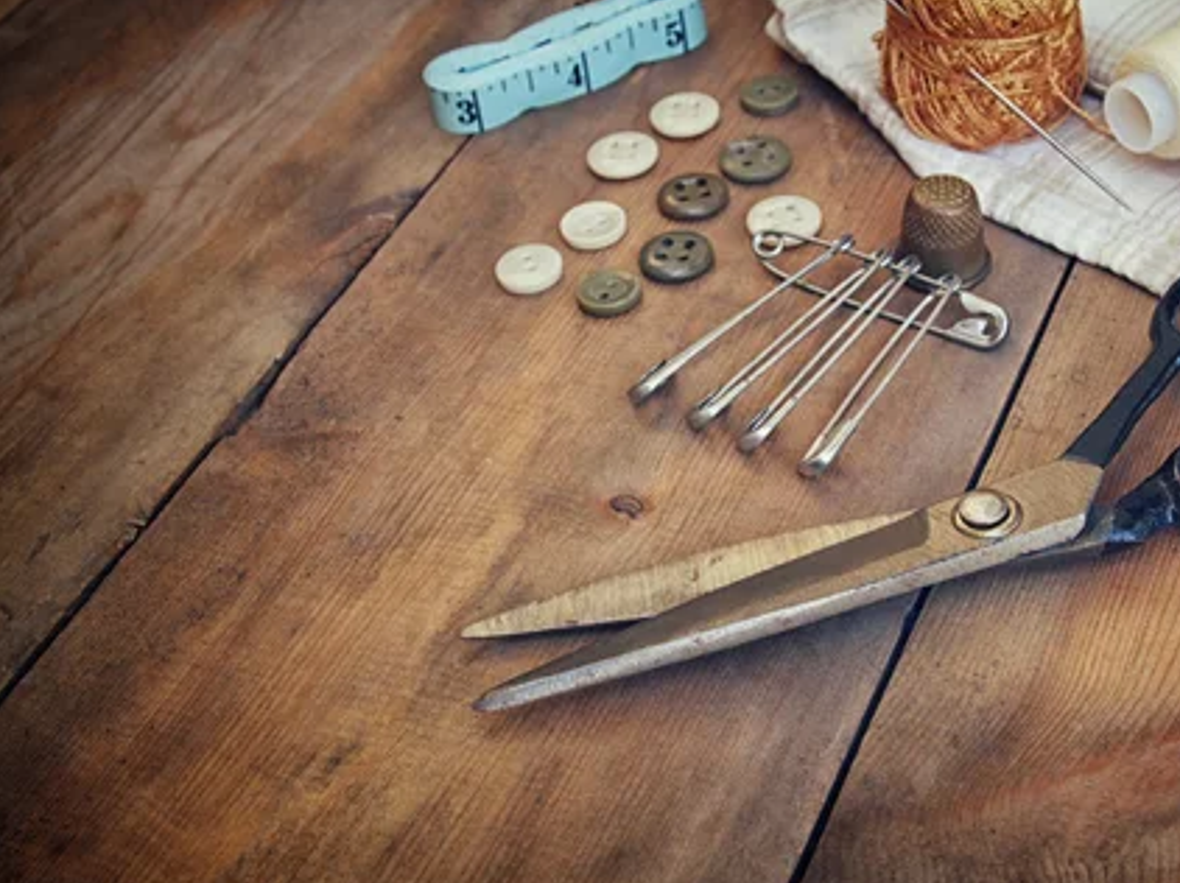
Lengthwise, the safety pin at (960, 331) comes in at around 6 cm.
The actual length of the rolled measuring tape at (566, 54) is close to 7 cm.
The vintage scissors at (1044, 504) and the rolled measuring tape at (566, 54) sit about 20 cm from each other.
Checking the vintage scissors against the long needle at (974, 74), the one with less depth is the vintage scissors.
